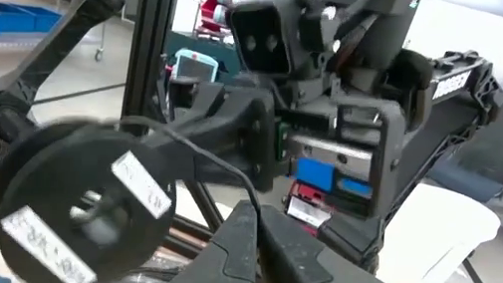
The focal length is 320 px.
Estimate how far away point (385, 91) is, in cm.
25.2
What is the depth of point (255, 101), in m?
0.168
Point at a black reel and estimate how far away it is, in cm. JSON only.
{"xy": [84, 222], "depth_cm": 12.0}
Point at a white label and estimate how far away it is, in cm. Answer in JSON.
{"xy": [24, 225], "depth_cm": 10.8}
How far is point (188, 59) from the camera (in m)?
2.183
